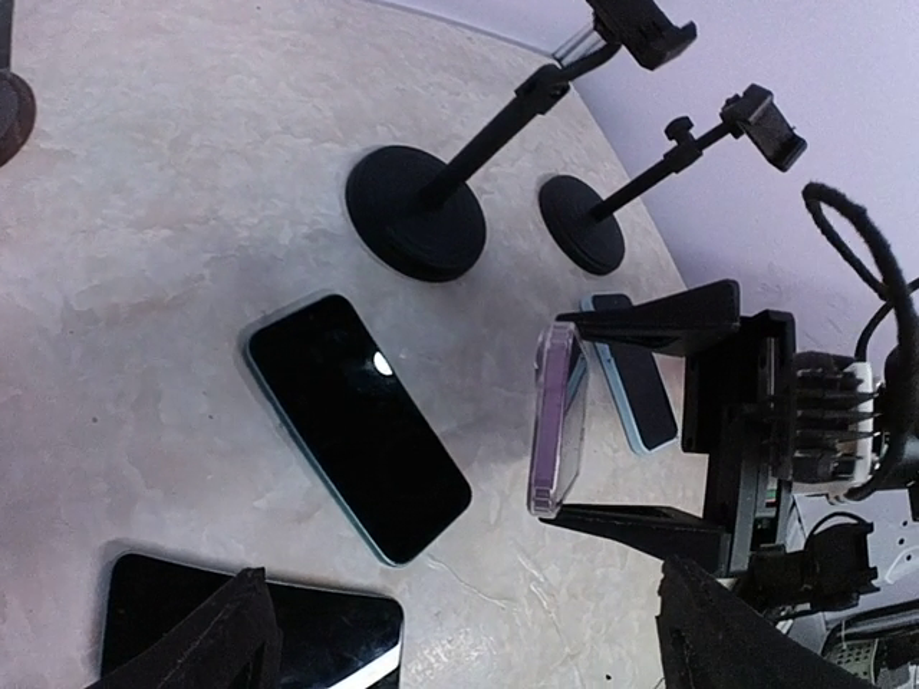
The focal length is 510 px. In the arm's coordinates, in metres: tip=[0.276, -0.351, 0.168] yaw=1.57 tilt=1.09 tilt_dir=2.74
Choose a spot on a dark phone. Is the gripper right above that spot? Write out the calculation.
Dark phone: at (342, 638)
Where the gripper would land: (263, 587)
Offset right in the picture: about 0.039 m
Offset up in the picture: about -0.022 m
Picture right, in the arm's axes = (cos(yaw), sin(yaw)) = (cos(1.57), sin(1.57)) = (0.001, 1.000)
Picture up, in the arm's axes = (-sin(yaw), cos(yaw)) = (-1.000, 0.001)
Move = offset right * picture right + offset up * picture up = 0.039 * (0.001, 1.000) + (-0.022) * (-1.000, 0.001) = (0.022, 0.039) m
New position = tip + move = (0.276, -0.351) + (0.022, 0.039) = (0.298, -0.312) m
Length of the move = sqrt(0.022^2 + 0.039^2) = 0.045 m
Lined up (within 0.02 m)? 0.045 >= 0.02, so no
